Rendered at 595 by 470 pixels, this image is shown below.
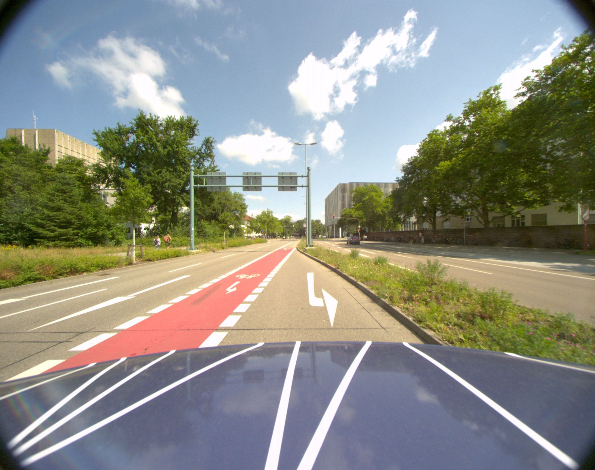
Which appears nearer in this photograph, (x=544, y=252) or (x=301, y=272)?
(x=301, y=272)

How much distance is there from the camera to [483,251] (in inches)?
720

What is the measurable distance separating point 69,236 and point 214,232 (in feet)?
66.8

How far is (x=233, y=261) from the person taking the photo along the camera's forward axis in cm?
1367

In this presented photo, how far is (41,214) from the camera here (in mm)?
17564

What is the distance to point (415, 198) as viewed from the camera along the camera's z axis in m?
28.8

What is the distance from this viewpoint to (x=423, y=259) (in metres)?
14.5

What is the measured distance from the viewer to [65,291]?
278 inches

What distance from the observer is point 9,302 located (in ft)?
19.4

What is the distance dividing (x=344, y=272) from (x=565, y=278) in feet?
28.6

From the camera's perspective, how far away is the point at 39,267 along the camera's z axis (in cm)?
773

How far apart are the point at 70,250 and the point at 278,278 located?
18374 mm

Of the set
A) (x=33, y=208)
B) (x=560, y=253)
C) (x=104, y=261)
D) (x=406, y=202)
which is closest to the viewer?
(x=104, y=261)

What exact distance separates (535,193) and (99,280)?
40151 millimetres

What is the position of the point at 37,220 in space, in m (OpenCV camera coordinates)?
(-20.72, -1.30, 16.61)

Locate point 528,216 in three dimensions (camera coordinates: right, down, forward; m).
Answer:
(32.67, -3.02, 29.67)

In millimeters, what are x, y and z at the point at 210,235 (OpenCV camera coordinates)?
(-14755, -345, 34834)

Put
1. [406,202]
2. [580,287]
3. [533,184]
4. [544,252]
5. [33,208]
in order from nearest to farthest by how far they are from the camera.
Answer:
[580,287] → [544,252] → [33,208] → [533,184] → [406,202]

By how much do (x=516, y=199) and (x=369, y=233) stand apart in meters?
32.5

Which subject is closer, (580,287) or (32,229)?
(580,287)

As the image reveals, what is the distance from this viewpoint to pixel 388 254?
1762 centimetres

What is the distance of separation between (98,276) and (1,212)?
61.8 feet

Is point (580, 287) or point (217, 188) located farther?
point (217, 188)
